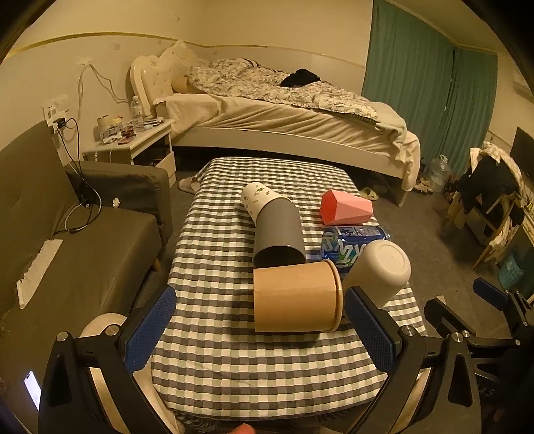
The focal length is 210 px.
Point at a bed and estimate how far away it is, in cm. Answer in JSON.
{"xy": [284, 114], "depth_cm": 112.7}
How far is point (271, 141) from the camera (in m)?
1.239
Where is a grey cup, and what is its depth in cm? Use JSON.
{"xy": [279, 234], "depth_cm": 26.0}
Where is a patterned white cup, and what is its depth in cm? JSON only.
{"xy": [259, 199], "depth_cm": 32.8}
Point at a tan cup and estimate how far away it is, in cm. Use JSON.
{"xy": [295, 295], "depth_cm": 19.0}
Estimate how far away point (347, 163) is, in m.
1.266
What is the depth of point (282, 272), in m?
0.210
